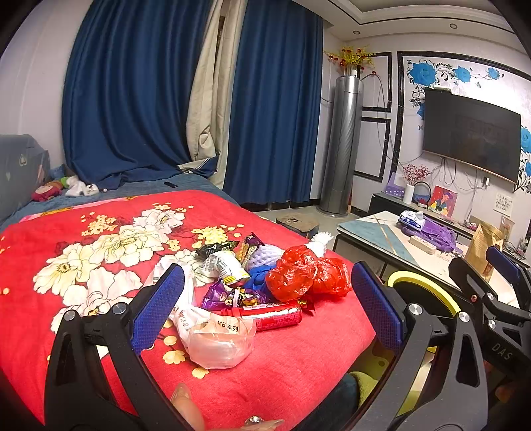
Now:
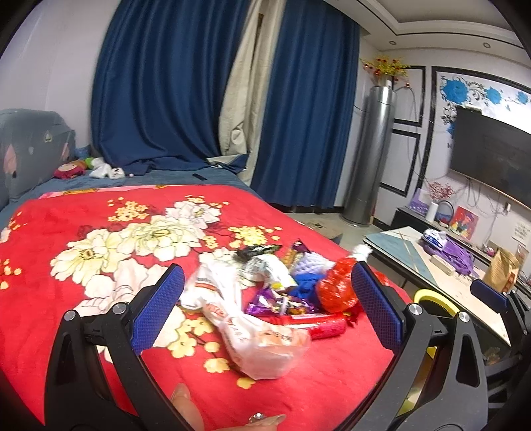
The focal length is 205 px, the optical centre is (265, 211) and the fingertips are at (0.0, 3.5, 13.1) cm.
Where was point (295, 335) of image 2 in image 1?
[241, 325]
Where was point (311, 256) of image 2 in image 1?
[266, 249]
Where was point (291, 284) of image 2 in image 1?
[242, 276]
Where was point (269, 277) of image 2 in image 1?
[221, 271]
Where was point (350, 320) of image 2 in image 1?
[308, 308]
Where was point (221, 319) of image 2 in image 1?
[174, 313]
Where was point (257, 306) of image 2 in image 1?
[212, 300]
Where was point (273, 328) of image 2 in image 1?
[220, 319]
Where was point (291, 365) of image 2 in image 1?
[238, 354]
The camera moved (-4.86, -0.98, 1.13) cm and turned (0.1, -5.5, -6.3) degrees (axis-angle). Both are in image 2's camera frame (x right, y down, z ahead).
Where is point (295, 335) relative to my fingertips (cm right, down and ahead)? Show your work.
Match in image 1: (241, 325)
Lens distortion: too large to triangulate
Depth ≈ 17.3 cm
Right of the camera ≈ 3.0 cm
Down from the camera ≈ 12.3 cm
Offset = (right, down, depth) - fingertips = (3.0, 12.3, 17.3) - (0.0, 3.5, 13.1) = (3.0, 8.8, 4.2) cm
Between the fingers? no
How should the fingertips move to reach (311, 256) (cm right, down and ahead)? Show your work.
Match in image 1: (266, 249)
Lens distortion: small
With the camera's turn undone = (266, 249) rotated by (-0.1, 5.5, 6.3) degrees = (281, 250)
Parallax in x = 281 - 311 = -30 px
Pixels from centre = 281 - 265 = 16 px
Depth = (focal length × move right - pixels from centre × move ahead) / parallax = (205 × (-4.86) - 16 × 1.13) / (-30) = (-996.3 - 18.08) / (-30) = -1014.38 / (-30) = 33.8 cm
Right of the camera ≈ 7.8 cm
Down from the camera ≈ 7.8 cm
Offset = (right, down, depth) - fingertips = (7.8, 7.8, 33.8) - (0.0, 3.5, 13.1) = (7.8, 4.3, 20.7) cm
Between the fingers? no
